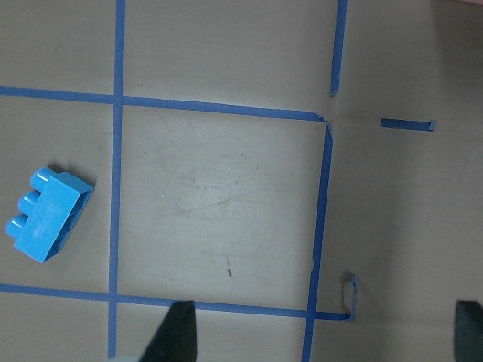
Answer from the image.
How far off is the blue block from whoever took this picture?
~46.7 cm.
